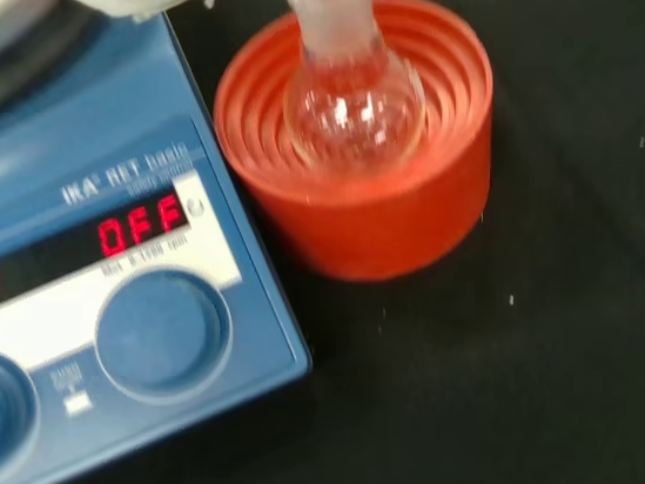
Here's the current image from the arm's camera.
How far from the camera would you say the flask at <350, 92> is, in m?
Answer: Looks like 0.229 m.
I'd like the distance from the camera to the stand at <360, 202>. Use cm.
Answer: About 21.8 cm.
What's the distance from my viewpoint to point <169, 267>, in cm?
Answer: Somewhere near 22.2 cm.
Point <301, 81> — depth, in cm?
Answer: I'd estimate 23.7 cm.
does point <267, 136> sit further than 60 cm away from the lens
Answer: No
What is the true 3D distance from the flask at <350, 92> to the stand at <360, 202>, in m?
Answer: 0.038 m
